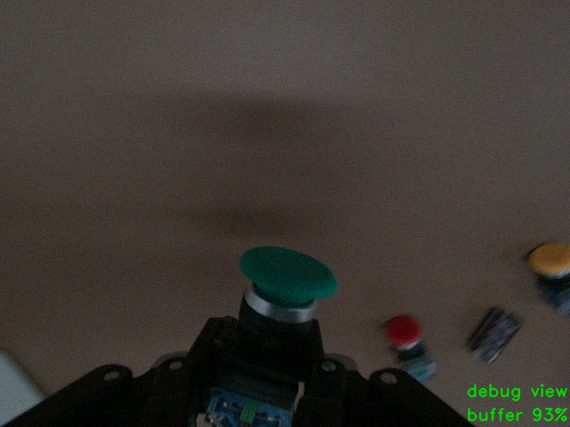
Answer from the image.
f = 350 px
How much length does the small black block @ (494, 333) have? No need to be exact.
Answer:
It comes to about 66mm.
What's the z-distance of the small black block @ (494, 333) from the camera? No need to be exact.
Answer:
Roughly 382mm from the viewpoint.
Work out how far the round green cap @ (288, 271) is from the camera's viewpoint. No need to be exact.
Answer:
Close to 132mm.
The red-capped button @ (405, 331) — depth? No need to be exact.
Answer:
About 380mm.
